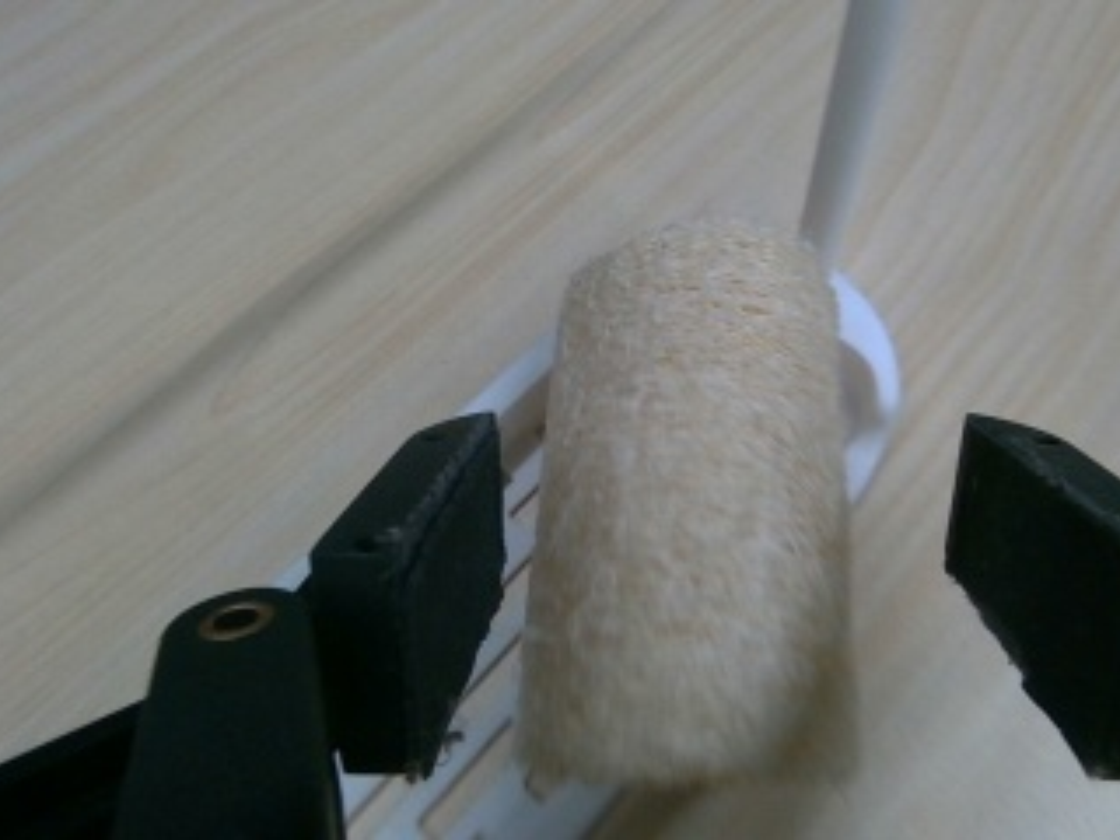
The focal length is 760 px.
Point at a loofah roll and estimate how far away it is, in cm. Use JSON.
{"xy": [691, 509], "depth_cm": 9.7}
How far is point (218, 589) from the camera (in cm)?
14.5
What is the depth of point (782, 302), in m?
0.112
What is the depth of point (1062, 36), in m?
0.212
